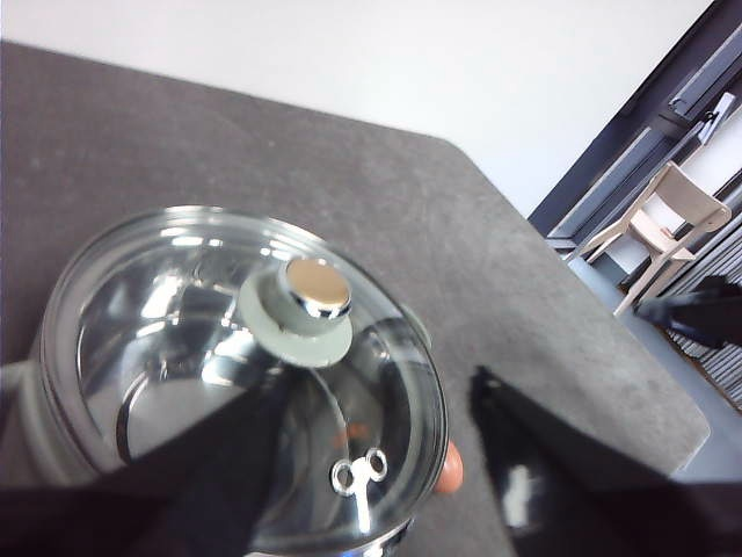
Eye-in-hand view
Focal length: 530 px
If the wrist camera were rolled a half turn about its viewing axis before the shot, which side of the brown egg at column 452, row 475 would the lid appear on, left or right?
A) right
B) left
A
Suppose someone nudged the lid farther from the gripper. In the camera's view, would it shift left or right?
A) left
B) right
A
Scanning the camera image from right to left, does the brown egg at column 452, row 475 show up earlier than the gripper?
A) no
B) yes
B
